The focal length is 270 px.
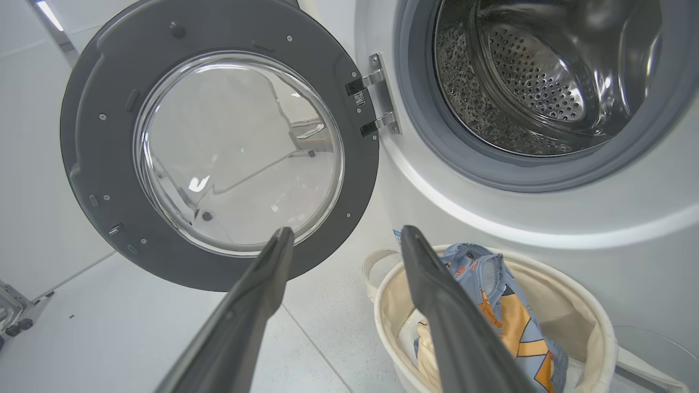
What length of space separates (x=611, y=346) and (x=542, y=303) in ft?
0.433

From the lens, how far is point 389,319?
1.436 ft

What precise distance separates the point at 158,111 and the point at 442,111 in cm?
43.0

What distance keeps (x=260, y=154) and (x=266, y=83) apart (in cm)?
10.2

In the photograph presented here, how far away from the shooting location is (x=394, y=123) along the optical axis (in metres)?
0.500

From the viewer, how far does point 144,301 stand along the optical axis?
3.642 feet

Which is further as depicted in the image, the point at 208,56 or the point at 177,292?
the point at 177,292

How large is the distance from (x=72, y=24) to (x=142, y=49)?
158.0 cm

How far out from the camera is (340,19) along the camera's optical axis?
0.432 m

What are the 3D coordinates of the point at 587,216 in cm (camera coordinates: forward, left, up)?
(32.3, -30.0, -2.6)

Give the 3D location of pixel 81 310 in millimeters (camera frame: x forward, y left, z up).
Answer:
(1244, 1282, -555)

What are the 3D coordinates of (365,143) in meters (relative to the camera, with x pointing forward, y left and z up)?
(0.483, -0.034, 0.094)

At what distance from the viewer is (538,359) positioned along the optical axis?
312 mm

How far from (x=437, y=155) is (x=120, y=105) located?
1.513ft

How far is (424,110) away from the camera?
44.3 cm

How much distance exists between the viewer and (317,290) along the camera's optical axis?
820mm

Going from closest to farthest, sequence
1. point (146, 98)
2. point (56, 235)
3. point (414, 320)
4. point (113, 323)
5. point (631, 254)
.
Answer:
point (631, 254), point (146, 98), point (414, 320), point (113, 323), point (56, 235)

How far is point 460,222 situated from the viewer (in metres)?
0.481

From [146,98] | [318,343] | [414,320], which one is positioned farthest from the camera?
[318,343]

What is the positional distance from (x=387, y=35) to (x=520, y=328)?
1.468 feet

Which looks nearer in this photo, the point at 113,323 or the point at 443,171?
the point at 443,171

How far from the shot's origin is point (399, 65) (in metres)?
0.419

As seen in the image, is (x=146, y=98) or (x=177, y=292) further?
(x=177, y=292)
